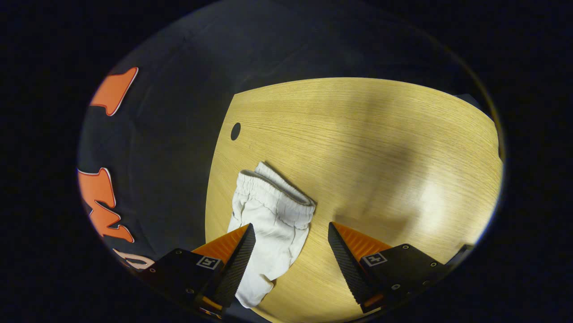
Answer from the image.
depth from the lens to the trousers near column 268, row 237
The distance between the lens and the trousers near column 268, row 237 is 20.1 cm.
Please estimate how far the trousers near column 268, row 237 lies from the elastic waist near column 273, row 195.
A string stretched from the trousers near column 268, row 237 to the elastic waist near column 273, row 195 would measure 8.5 cm.
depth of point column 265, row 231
Along the camera's viewing axis, point column 265, row 231 is 20.5 cm out.
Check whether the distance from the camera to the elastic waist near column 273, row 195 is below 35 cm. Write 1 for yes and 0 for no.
1
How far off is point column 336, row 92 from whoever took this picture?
Point column 336, row 92 has a depth from the camera of 19.3 cm.
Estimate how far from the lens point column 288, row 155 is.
The distance from the camera to point column 288, row 155 is 23.9 cm.
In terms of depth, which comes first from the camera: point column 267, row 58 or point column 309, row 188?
Looking at point column 267, row 58 and point column 309, row 188, the camera sits closer to point column 309, row 188.
